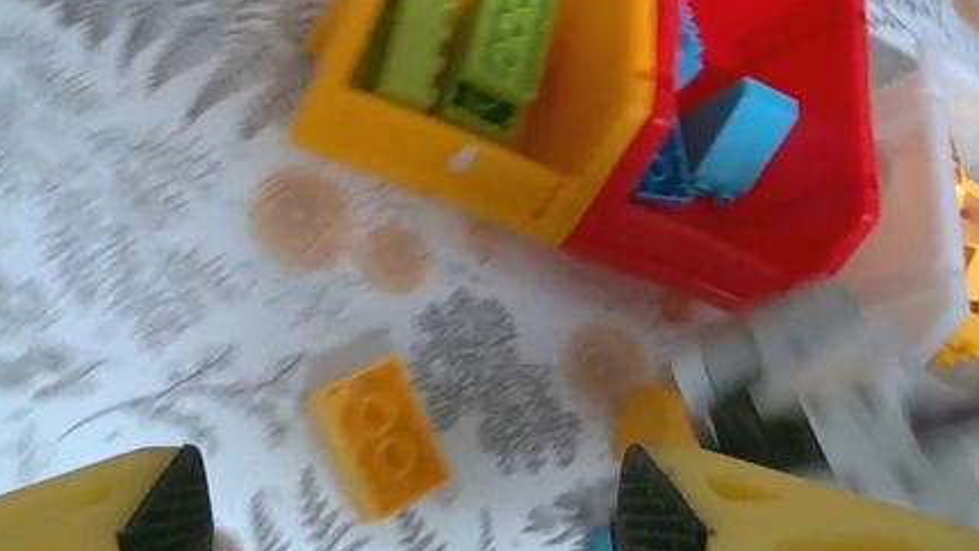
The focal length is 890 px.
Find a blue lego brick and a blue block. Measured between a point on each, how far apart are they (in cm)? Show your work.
Blue lego brick: at (665, 183), depth ~ 40.3 cm
Blue block: at (736, 133), depth ~ 41.2 cm
Difference across the image ~ 4.3 cm
Depth difference = 41.2 - 40.3 = 0.9 cm
Distance = sqrt(difference across the image**2 + depth difference**2) = sqrt(4.3**2 + 0.9**2) = 4.4 cm
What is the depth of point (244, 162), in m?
0.343
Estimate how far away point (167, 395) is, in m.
0.301
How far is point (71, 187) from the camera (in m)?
0.312
